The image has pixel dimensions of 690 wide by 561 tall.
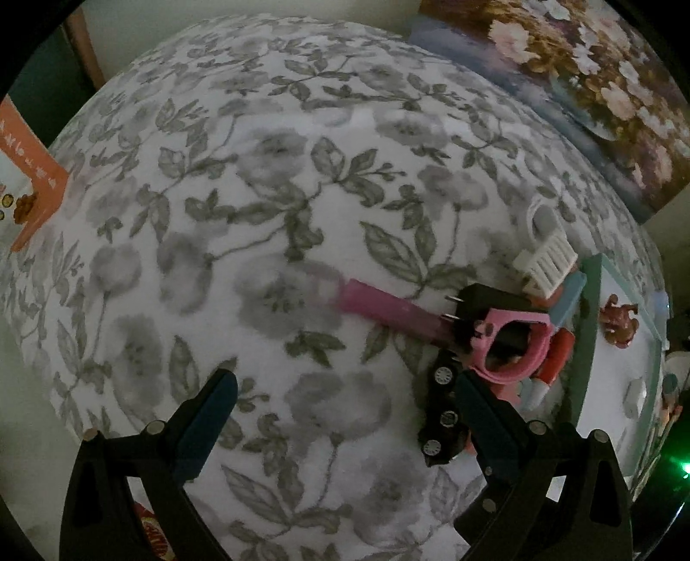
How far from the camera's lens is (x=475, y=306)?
0.504 ft

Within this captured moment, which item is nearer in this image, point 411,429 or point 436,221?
point 411,429

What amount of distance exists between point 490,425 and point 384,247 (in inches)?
5.35

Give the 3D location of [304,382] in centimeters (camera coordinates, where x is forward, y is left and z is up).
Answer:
(15.7, 2.4, -5.3)

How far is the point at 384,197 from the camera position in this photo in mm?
191

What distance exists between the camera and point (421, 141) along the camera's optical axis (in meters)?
0.21

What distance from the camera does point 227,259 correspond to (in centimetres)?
16.8

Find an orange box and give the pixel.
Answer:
(30, 172)

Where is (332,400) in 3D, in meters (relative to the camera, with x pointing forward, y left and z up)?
(0.156, 0.007, -0.065)

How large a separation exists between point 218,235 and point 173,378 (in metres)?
0.10

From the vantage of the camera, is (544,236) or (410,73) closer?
(544,236)

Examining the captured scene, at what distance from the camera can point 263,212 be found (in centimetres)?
17.8

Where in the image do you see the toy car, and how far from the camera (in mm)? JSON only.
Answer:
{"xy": [443, 410], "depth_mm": 134}

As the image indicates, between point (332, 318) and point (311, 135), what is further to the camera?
point (311, 135)

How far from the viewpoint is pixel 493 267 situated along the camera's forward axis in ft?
0.62

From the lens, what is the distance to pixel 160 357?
0.484 feet

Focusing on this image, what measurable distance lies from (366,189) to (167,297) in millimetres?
167

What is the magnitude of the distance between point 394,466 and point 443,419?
0.173ft

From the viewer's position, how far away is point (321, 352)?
6.38 inches
